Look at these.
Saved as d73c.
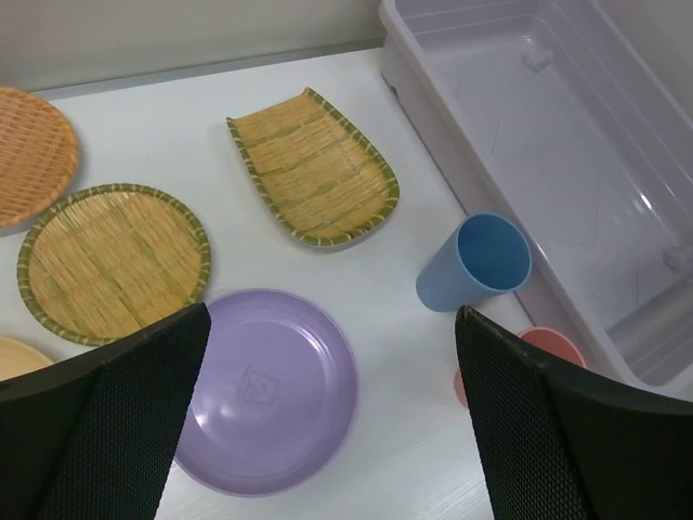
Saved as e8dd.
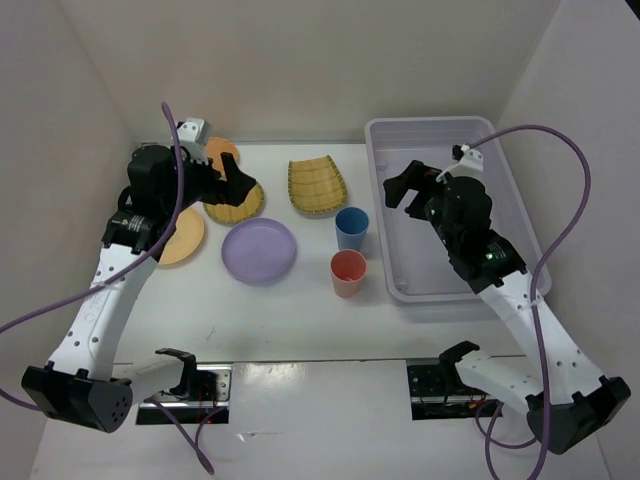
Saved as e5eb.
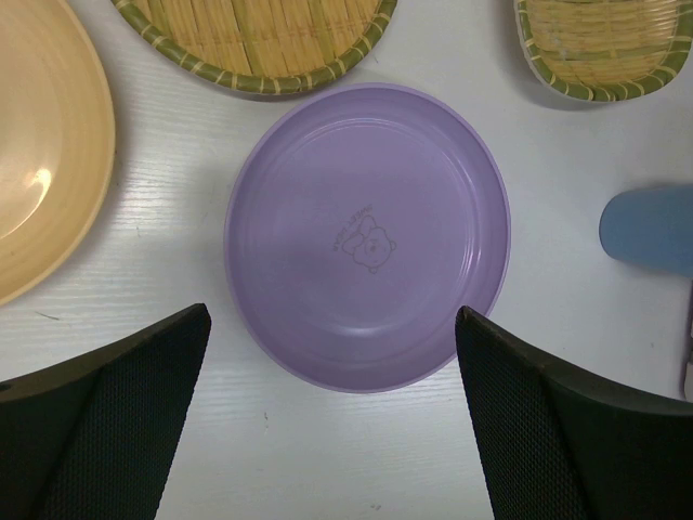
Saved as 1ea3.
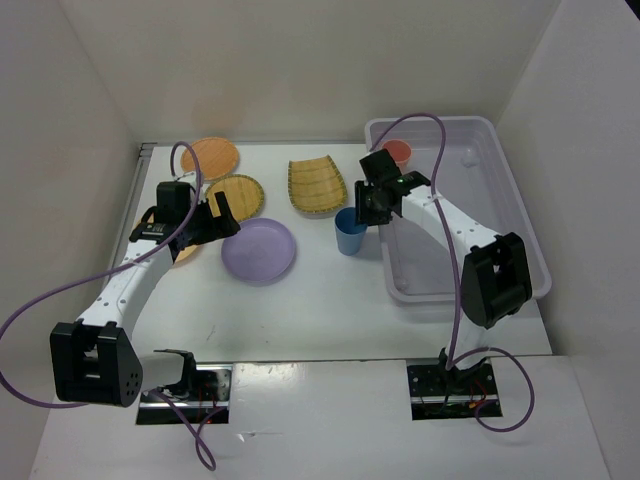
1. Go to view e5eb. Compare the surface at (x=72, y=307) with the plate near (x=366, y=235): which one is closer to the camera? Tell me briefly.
The surface at (x=72, y=307) is closer to the camera.
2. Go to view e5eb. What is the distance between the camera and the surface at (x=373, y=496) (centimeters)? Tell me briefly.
It's roughly 32.7 centimetres from the lens.
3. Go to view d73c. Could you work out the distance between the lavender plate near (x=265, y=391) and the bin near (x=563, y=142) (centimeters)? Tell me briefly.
It comes to 61.0 centimetres.
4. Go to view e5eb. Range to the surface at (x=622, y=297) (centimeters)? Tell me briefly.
Roughly 38.7 centimetres.
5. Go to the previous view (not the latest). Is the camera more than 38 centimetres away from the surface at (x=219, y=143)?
no
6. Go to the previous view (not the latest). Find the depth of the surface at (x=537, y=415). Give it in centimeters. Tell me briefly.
Approximately 8.3 centimetres.
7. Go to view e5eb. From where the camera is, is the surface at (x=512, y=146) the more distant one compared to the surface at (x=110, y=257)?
yes
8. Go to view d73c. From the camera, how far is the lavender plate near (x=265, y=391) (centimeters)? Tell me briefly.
Its depth is about 43.8 centimetres.
